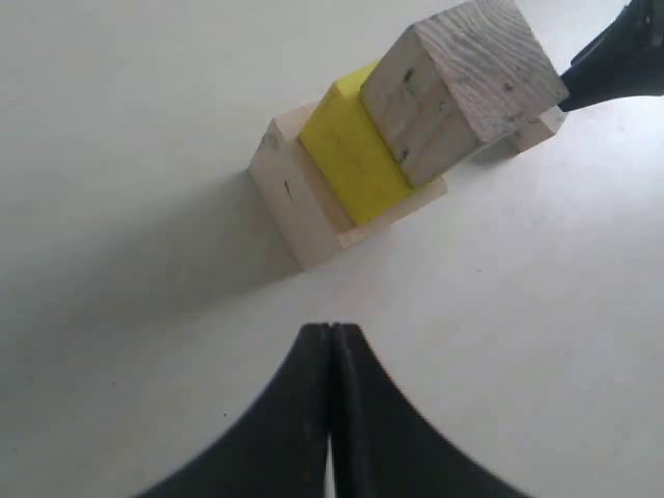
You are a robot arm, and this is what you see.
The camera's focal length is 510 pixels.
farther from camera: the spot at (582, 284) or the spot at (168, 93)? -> The spot at (582, 284)
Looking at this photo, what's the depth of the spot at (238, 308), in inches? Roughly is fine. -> 13 inches
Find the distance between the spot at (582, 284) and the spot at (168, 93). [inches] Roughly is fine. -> 14 inches
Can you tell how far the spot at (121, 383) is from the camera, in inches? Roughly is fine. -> 11 inches
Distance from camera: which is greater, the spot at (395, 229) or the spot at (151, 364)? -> The spot at (395, 229)
